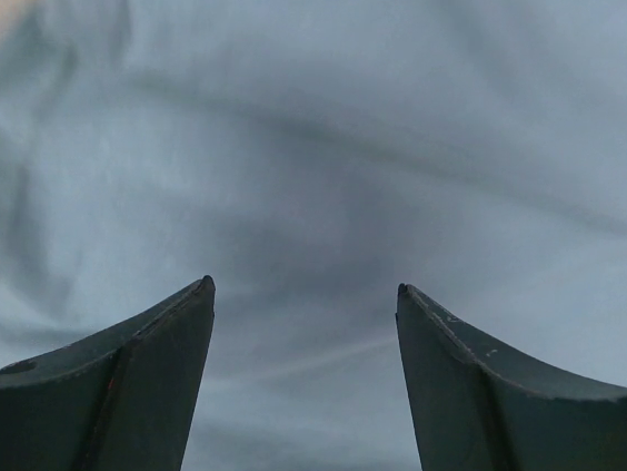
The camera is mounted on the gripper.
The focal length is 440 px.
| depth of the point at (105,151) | 179 millimetres |
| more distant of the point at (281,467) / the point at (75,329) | the point at (281,467) |
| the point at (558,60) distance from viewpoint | 191 millimetres |
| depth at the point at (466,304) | 225 millimetres |
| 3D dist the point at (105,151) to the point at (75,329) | 85 millimetres |
